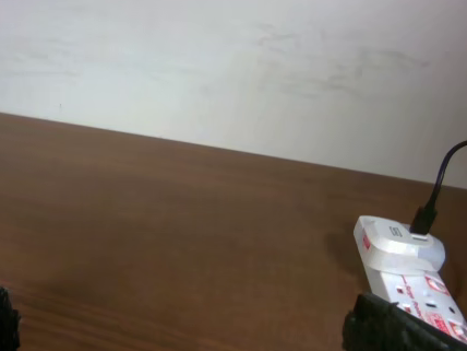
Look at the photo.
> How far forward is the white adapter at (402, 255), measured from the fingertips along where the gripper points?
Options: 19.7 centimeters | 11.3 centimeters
19.7 centimeters
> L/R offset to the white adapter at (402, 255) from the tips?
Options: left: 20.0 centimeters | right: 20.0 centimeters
right: 20.0 centimeters
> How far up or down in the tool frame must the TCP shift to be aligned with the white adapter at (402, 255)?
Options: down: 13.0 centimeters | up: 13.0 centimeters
down: 13.0 centimeters
